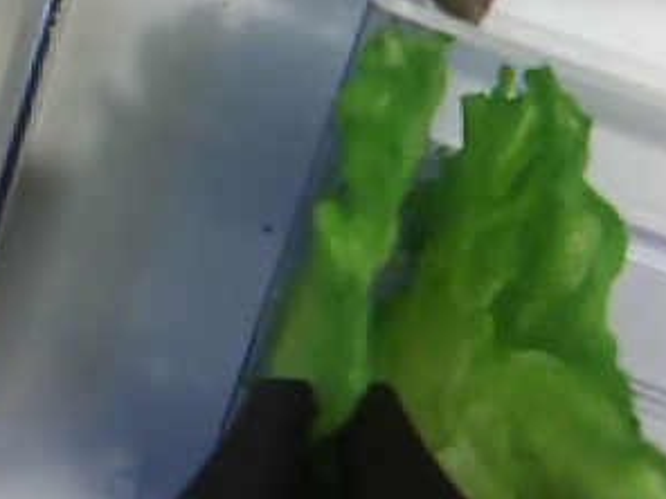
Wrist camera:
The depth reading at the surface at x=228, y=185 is 8.5 inches.
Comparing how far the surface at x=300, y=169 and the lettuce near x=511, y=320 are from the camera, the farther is the surface at x=300, y=169.
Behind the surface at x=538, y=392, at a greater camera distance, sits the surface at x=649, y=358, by 3.3 inches.
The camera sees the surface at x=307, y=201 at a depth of 8.4 inches.
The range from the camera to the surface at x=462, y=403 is 5.6 inches.
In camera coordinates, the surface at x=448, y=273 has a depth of 5.9 inches.
